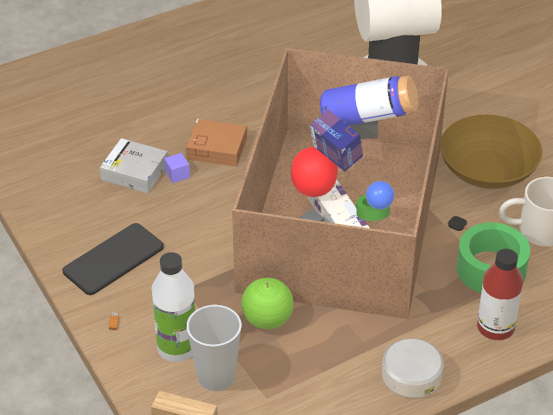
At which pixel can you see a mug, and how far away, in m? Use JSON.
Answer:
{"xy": [534, 212], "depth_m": 2.176}

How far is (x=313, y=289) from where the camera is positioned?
6.896ft

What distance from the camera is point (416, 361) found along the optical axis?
2.002 metres

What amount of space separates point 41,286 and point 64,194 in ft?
0.615

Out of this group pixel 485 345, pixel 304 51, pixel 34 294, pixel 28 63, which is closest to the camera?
pixel 485 345

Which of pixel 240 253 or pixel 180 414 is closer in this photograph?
pixel 180 414

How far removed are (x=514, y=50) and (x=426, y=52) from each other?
15.7 cm

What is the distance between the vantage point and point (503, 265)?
6.523ft

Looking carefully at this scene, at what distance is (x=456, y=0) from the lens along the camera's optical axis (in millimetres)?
2672

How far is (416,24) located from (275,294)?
54.9 cm

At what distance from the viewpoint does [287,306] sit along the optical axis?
205.6 centimetres

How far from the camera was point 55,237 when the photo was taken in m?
2.227

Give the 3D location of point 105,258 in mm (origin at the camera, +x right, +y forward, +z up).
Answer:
(-259, 2182, -78)

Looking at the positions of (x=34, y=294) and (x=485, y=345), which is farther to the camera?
(x=34, y=294)

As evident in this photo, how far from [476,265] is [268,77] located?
590 mm

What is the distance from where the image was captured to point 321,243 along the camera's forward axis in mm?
2033

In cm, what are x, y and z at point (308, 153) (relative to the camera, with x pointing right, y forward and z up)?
(4.8, 219.1, 8.2)

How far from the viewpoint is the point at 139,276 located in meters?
2.168
